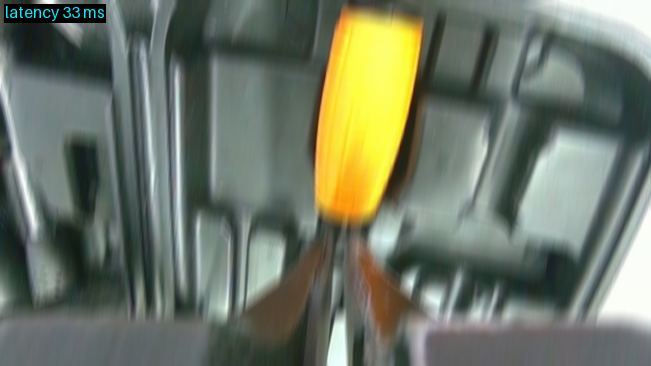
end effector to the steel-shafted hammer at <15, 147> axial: 32 mm.
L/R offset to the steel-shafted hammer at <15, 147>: Left 117 mm.
